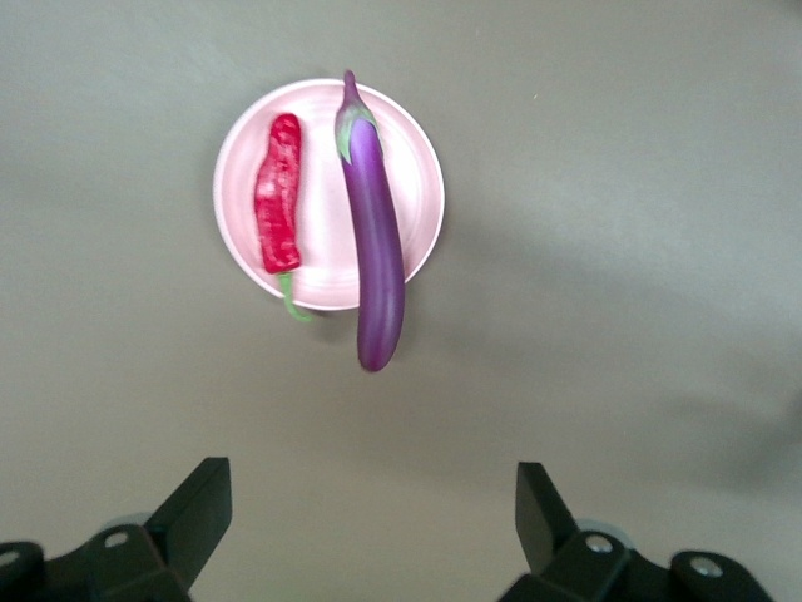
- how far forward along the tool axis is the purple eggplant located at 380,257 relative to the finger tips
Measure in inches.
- That'd be 9.6 inches.
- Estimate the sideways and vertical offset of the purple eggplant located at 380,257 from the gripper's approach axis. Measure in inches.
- The in-plane displacement from the gripper axis to the purple eggplant located at 380,257 amounts to 0.4 inches left and 3.2 inches up.
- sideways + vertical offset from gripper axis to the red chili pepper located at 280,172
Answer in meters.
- The gripper should go 0.094 meters left and 0.152 meters up.
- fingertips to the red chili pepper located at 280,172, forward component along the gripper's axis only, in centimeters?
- 25.2 centimeters from the fingertips.
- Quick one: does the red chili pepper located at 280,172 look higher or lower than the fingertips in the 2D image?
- In the 2D image, the red chili pepper located at 280,172 appears higher than the fingertips.
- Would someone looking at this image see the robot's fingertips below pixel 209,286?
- Yes.
